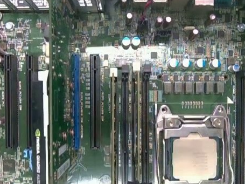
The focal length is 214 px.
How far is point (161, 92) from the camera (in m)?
0.211
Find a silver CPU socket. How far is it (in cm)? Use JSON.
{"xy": [194, 158], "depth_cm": 20.5}
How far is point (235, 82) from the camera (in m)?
0.212
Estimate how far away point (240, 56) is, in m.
0.212
